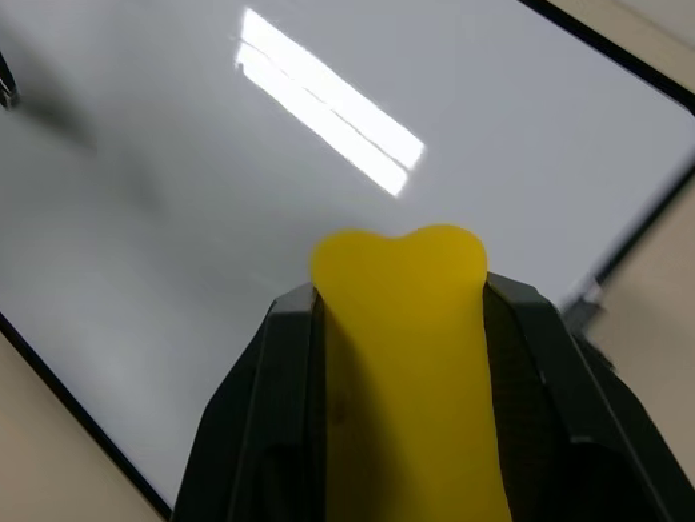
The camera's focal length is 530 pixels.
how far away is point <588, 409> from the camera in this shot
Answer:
0.064 m.
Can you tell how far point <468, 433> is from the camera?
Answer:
0.085 m.
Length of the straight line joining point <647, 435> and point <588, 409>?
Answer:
0.007 m.
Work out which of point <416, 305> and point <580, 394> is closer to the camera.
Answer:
Point <580, 394>.
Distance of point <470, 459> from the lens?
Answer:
0.084 m.
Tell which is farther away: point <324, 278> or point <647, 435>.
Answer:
Point <324, 278>.
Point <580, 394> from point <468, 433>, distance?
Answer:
0.025 m.
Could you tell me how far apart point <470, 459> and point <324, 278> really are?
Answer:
0.038 m.
